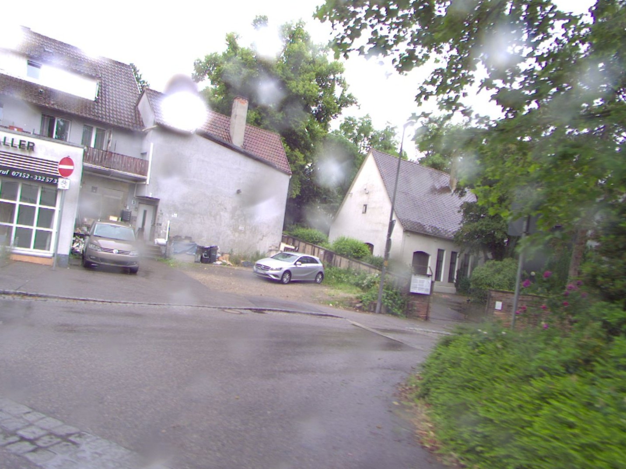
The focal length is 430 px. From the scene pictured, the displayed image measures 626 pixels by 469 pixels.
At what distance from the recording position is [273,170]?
28528mm

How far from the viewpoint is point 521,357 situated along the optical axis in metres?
4.49

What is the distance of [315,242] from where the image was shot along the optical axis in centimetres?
2959

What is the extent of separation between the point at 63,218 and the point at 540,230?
43.8 feet

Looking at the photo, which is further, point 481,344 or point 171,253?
point 171,253

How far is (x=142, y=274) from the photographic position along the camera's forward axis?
1555 cm

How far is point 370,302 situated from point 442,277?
16.3 m

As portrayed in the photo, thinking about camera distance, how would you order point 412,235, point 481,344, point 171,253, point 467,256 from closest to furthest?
point 481,344, point 171,253, point 412,235, point 467,256

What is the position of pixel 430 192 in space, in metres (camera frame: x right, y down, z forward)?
(9.61, -3.34, 36.24)

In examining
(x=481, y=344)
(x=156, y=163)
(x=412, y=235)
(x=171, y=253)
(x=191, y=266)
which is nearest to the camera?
(x=481, y=344)

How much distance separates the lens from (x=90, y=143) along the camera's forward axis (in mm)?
23840

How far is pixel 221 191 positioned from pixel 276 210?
397 centimetres

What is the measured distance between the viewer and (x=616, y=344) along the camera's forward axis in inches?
173

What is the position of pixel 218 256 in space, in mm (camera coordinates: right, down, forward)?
(-5797, 1332, 26272)

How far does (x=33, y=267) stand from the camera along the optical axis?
12.0 m

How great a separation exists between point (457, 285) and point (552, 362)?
3167cm

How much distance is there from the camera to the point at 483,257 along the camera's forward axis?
117ft

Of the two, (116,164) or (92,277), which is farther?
(116,164)

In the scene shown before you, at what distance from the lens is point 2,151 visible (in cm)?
1291

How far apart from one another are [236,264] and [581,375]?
2380cm

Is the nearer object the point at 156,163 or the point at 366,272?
the point at 366,272

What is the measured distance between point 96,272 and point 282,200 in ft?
52.6

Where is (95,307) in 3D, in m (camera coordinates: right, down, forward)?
(-4.40, 1.41, 8.48)
